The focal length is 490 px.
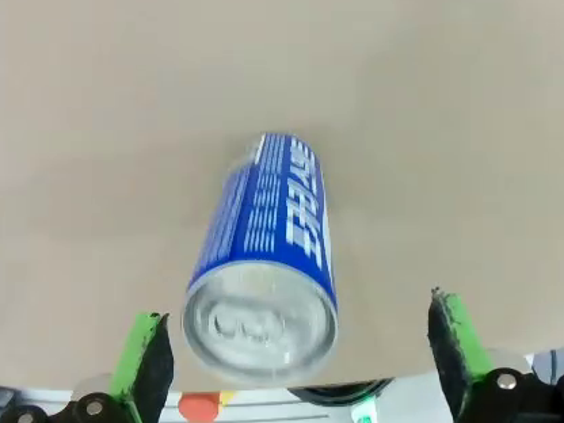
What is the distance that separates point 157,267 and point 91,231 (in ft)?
0.161

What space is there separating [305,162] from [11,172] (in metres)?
0.192

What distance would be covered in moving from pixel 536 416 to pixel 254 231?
0.344ft

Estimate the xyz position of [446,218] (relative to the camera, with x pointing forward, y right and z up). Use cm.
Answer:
(28.4, 10.0, -0.5)

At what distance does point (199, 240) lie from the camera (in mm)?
295

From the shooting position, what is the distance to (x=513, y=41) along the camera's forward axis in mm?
234

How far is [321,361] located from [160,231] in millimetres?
162

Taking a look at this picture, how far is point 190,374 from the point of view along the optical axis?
1.137 ft

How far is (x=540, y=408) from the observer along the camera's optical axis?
87 mm

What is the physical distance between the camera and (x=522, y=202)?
0.277 m

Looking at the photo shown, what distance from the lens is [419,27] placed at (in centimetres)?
23.5

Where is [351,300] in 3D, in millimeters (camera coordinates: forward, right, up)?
(312, 45, -58)

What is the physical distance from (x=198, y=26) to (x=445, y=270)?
8.25 inches

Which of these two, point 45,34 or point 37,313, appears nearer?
point 45,34

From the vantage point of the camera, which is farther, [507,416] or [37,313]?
[37,313]

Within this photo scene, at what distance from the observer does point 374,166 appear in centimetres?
27.0

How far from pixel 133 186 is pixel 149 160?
20 mm

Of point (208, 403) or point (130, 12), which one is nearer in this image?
point (130, 12)

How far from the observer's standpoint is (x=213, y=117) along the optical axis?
10.27 inches

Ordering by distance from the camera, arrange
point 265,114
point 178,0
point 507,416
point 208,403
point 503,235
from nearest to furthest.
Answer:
point 507,416 < point 178,0 < point 265,114 < point 503,235 < point 208,403

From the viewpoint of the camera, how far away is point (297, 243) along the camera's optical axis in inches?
6.35

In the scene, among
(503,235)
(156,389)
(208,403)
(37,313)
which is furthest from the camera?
(208,403)

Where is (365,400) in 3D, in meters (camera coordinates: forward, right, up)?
(0.496, 0.088, -0.206)
